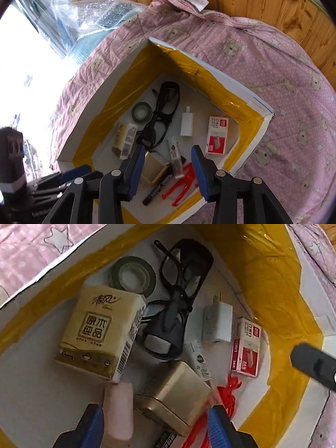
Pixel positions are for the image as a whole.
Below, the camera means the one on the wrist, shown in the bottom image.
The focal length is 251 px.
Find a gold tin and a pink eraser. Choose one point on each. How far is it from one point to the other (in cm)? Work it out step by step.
Gold tin: at (175, 395), depth: about 20.7 cm
Pink eraser: at (120, 415), depth: about 19.1 cm
Difference across the image: about 4.7 cm
Depth difference = 20.7 - 19.1 = 1.6 cm
Straight-line distance = sqrt(difference across the image^2 + depth difference^2) = sqrt(4.7^2 + 1.6^2) = 5.0 cm
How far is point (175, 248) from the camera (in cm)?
27.2
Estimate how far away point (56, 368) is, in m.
0.21
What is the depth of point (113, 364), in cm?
18.6
